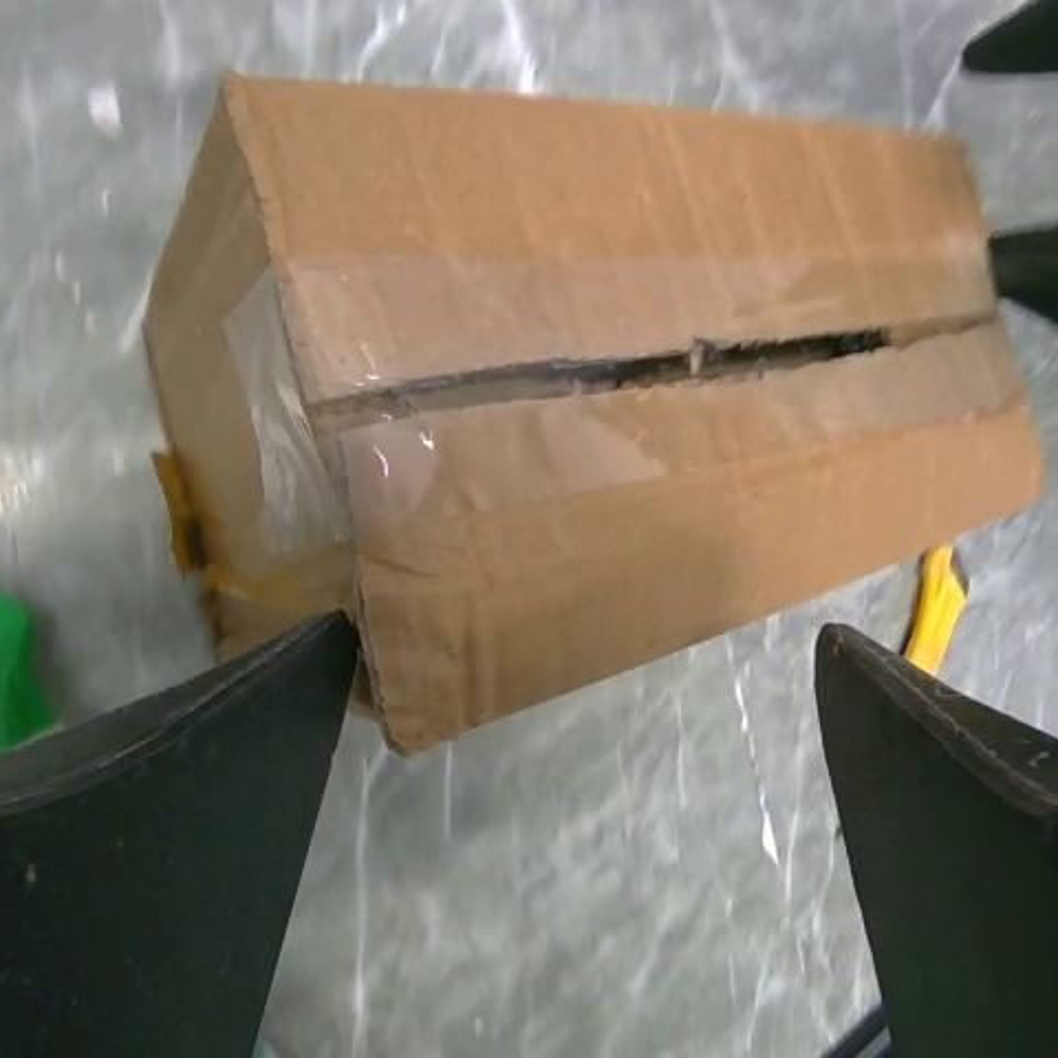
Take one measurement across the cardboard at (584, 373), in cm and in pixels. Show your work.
True size ≈ 10.9 cm
Edges: (518, 98), (653, 657)
Size in the image = sqrt((653 - 518)^2 + (657 - 98)^2) = 575 px
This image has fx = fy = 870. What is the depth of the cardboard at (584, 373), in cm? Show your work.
Distance = focal length * true size / size in the image = 870 * 10.9 / 575 = 16.5 cm
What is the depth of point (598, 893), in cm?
33.3
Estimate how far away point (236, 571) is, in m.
0.220
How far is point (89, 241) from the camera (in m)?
0.240
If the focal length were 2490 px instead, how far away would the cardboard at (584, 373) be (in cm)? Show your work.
Distance = focal length * true size / size in the image = 2490 * 10.9 / 575 = 47.2 cm
